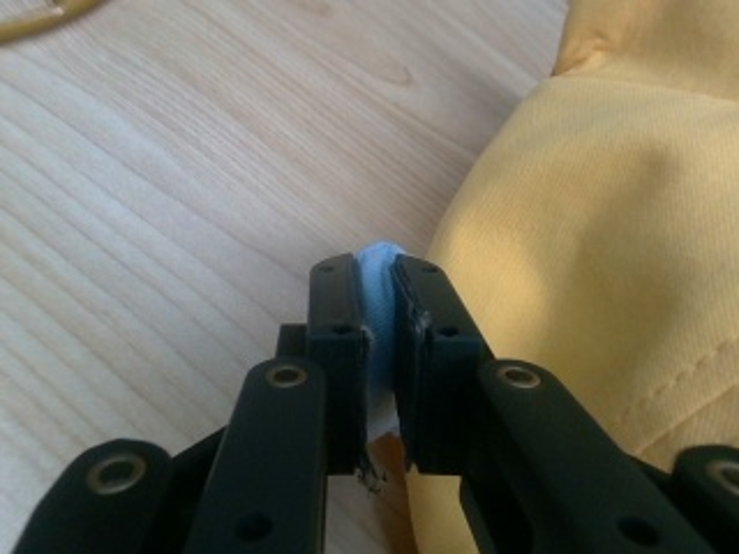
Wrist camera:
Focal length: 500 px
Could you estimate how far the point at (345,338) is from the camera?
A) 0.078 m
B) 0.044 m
A)
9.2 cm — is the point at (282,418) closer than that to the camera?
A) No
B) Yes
B)
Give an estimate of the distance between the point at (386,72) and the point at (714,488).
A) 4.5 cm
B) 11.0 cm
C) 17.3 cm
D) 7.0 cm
C)
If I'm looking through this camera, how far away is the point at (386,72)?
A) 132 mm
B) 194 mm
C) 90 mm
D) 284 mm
B)
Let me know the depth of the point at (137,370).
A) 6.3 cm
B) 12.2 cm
B)
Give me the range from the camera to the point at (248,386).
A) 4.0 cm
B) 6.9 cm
B)
